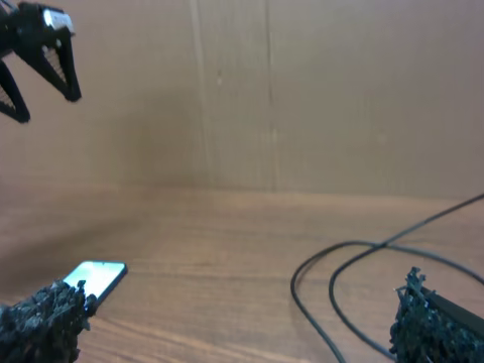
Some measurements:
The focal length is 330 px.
(1) The phone near (x=101, y=273) — how far ahead of the fingertips along the approach axis? In inches, please. Answer in a sentence.
Solution: The remaining forward travel before the fingers are even with the phone near (x=101, y=273) is 10.8 inches.
(2) does the gripper need to shift left to line up with the phone near (x=101, y=273)
Solution: Yep.
